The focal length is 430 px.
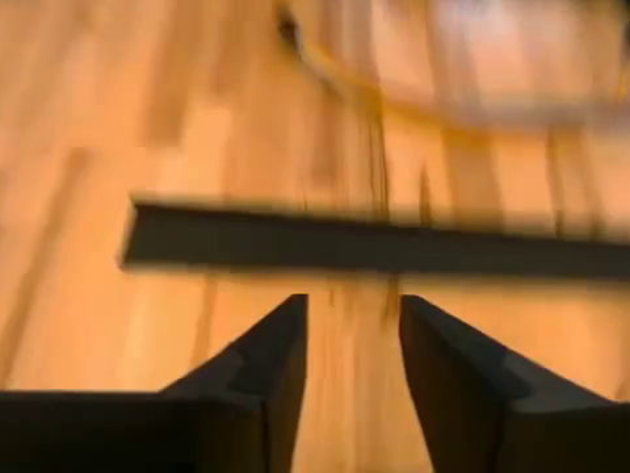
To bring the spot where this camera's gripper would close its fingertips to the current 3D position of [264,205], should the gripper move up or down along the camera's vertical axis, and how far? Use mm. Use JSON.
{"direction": "up", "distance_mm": 43}

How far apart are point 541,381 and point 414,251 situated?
252 millimetres

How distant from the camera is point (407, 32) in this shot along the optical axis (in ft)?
1.35

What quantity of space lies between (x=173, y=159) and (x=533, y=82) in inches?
13.06

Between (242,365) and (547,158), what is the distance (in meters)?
0.37

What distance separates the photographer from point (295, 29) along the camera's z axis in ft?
1.32

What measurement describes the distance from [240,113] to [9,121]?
182mm

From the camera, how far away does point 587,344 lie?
290 millimetres

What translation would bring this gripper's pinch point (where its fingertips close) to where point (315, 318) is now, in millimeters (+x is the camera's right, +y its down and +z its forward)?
(-10, 35, 175)

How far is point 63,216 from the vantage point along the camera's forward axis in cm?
30.4

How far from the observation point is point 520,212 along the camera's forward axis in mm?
333

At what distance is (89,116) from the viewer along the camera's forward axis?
13.56 inches

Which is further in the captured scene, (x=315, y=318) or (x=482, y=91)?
(x=482, y=91)

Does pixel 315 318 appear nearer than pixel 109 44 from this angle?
Yes

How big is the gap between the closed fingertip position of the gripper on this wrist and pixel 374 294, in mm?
189

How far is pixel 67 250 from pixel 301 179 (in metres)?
0.17

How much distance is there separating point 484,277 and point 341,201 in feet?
0.39

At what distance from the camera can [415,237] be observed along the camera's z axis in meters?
0.32

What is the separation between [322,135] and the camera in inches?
13.86

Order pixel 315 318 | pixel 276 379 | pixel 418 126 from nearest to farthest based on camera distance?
pixel 276 379 < pixel 315 318 < pixel 418 126

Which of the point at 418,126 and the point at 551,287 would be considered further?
the point at 418,126

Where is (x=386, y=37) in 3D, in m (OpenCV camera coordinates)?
(0.069, -0.191, 0.407)

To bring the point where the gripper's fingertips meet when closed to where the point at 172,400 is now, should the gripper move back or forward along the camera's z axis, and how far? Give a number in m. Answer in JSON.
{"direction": "back", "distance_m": 0.074}

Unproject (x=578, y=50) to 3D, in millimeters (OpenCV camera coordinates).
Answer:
(262, -185, 419)

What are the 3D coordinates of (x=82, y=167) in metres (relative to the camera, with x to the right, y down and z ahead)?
(-0.177, -0.052, 0.323)

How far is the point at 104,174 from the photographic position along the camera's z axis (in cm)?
32.1

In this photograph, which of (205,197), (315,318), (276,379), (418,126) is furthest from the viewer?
(418,126)
